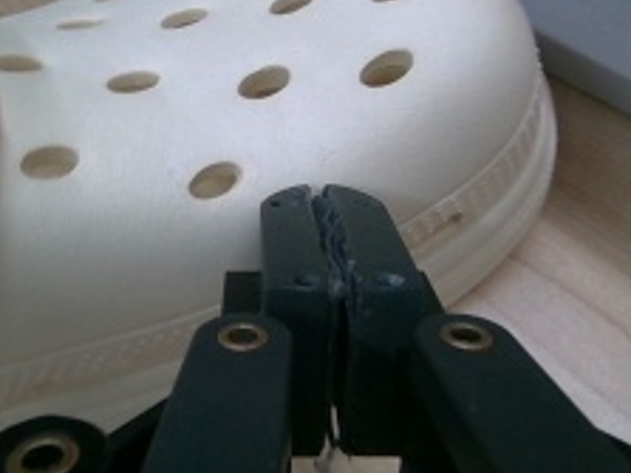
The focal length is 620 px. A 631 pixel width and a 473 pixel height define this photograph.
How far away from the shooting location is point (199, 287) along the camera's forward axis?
0.327ft

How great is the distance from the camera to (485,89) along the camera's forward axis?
0.115m

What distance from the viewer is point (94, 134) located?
0.330 feet

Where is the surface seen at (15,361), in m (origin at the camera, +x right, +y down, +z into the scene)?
(-0.047, 0.019, 0.093)

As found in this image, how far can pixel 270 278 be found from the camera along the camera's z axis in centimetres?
7.9

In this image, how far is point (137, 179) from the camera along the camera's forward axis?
0.315 ft

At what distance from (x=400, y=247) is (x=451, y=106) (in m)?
0.038

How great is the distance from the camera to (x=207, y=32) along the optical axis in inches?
5.30

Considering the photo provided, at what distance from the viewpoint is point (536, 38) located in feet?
0.580

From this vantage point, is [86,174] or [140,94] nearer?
[86,174]

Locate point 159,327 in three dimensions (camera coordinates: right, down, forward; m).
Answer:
(-0.026, 0.015, 0.100)

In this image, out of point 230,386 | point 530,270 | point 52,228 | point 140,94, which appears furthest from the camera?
point 530,270

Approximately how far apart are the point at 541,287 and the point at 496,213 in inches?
1.17

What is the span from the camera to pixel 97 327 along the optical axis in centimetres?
9.5

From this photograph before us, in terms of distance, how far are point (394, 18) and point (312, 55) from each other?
0.019 meters

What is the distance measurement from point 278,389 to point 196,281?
40mm

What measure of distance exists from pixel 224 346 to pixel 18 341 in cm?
4.2

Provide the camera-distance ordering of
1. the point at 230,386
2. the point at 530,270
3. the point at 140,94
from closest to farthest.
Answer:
the point at 230,386 < the point at 140,94 < the point at 530,270

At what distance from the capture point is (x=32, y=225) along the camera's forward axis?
0.088 meters

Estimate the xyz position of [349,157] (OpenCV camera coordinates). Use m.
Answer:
(0.006, -0.014, 0.106)

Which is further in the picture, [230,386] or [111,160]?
[111,160]

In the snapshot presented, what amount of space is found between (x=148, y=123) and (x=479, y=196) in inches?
2.62
